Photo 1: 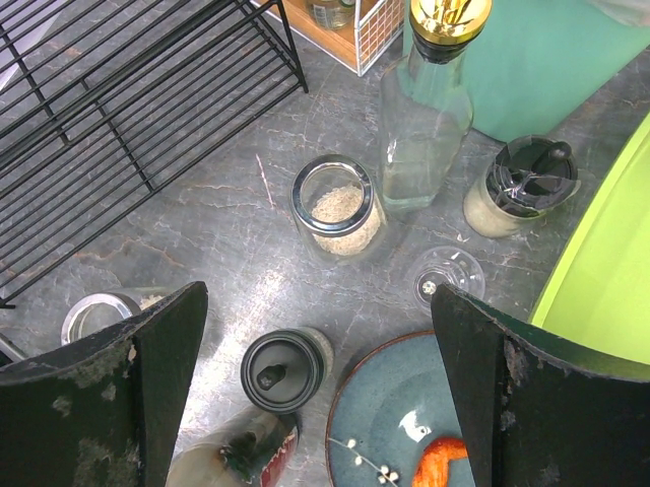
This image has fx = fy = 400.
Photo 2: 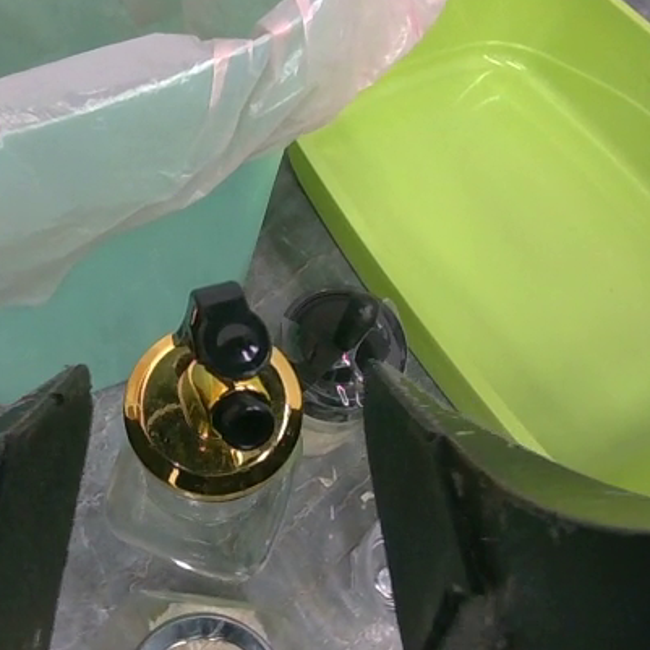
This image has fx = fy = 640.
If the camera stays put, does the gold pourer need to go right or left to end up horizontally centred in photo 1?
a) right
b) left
b
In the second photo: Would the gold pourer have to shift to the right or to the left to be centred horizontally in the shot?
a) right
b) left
a
